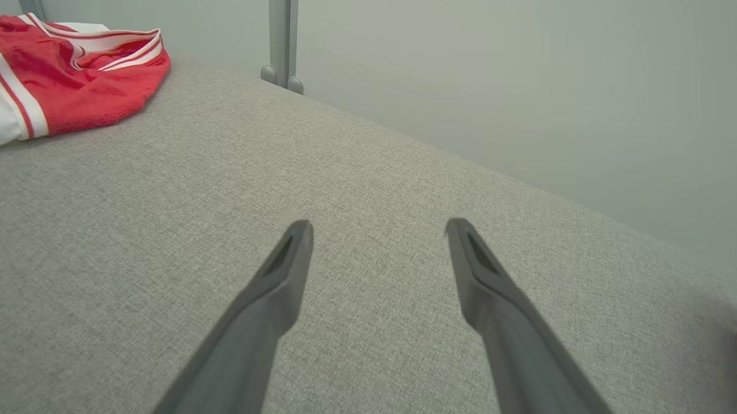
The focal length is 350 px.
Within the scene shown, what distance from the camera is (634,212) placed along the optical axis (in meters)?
0.560

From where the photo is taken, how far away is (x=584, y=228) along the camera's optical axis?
0.940 feet

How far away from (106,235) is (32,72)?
0.631ft

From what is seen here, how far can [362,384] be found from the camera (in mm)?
166

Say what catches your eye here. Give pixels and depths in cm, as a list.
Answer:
- plain pale wall [518, 48]: 51.0 cm
- grey metal post [280, 13]: 65.9 cm

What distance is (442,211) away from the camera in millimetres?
272

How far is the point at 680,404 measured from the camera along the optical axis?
183 mm

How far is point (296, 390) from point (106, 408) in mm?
80

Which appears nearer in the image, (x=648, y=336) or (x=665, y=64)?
(x=648, y=336)

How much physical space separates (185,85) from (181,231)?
0.228 meters

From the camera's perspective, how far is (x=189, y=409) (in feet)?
0.184

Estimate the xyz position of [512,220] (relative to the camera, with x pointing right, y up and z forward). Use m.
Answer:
(0.116, -0.011, 0.279)

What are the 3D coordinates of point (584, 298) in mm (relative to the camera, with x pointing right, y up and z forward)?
(144, -61, 230)

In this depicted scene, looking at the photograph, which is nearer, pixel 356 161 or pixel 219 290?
pixel 219 290

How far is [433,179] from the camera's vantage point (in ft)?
0.995

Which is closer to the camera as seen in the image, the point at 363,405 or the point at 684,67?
the point at 363,405

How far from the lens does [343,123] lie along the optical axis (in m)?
0.358

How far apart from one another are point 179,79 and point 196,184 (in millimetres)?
203
